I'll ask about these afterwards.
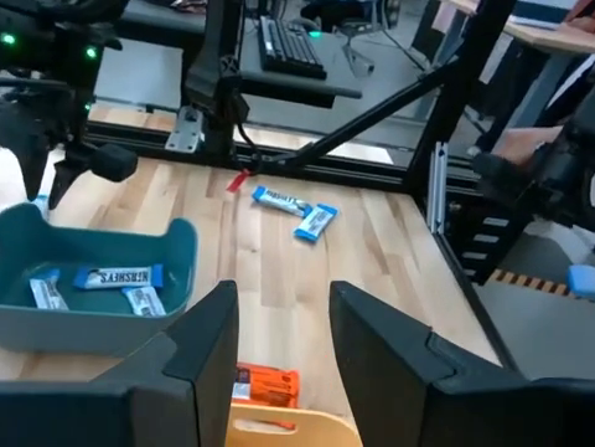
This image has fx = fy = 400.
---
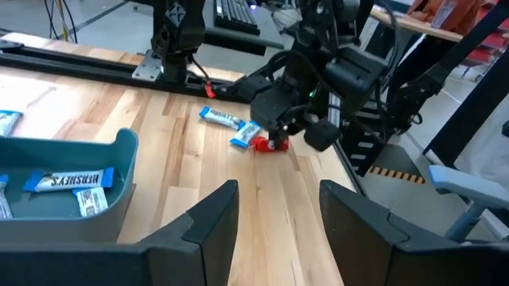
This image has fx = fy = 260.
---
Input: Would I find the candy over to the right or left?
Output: left
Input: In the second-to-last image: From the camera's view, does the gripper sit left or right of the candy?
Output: right
